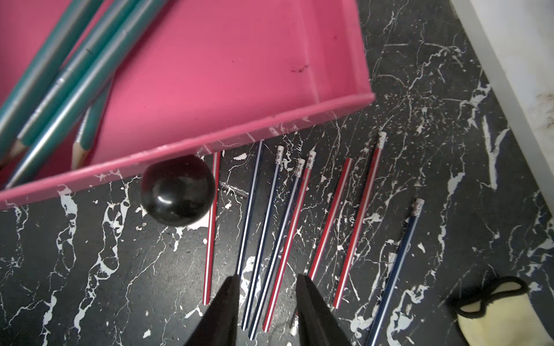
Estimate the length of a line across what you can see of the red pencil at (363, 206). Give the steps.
Physical size: about 19.0 cm
Endpoints: (336, 308), (383, 132)
Size in pixels = sqrt((383 - 336)^2 + (308 - 132)^2) = 182 px
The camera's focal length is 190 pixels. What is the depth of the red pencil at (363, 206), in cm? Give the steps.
Distance from the camera = focal length * physical size / size in pixels = 190 * 19.0 / 182 = 19.8 cm
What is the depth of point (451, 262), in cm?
21.7
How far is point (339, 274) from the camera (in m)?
0.215
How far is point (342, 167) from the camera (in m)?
0.221
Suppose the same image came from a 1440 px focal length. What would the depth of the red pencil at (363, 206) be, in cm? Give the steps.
Distance from the camera = focal length * physical size / size in pixels = 1440 * 19.0 / 182 = 150.3 cm
